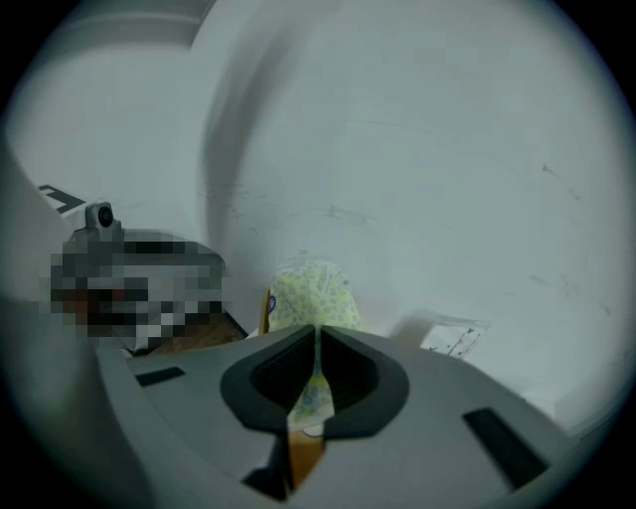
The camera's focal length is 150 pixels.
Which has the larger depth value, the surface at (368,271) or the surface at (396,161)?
The surface at (368,271).
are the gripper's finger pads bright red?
No, the finger pads are black.
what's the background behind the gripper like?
It's a plain, pale surface with a few dark scuff marks.
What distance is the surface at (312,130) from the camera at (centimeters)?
15.3 centimetres.
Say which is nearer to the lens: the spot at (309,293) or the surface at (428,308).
The spot at (309,293).
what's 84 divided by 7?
84 divided by 7 is 12.
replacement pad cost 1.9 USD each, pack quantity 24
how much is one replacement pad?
One replacement pad costs 1.9 USD.
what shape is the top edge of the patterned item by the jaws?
Its top edge is rounded, like a dome.
